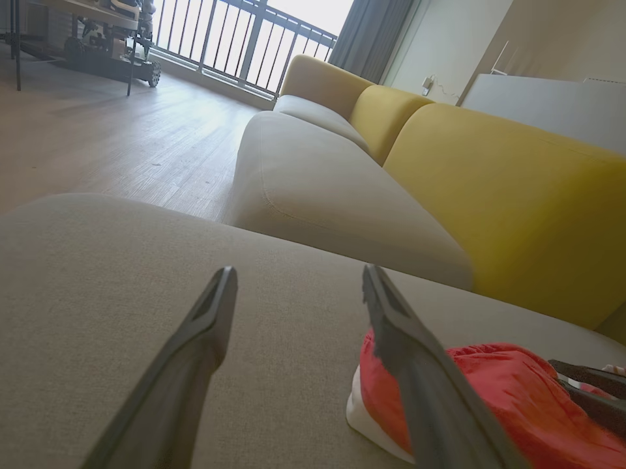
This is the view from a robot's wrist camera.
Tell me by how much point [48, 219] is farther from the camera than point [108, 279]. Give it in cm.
4.8
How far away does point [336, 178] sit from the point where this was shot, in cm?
84.7
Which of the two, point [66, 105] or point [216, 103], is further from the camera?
point [216, 103]
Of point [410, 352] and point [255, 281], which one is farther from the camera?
point [255, 281]
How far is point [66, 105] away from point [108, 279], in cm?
165.8
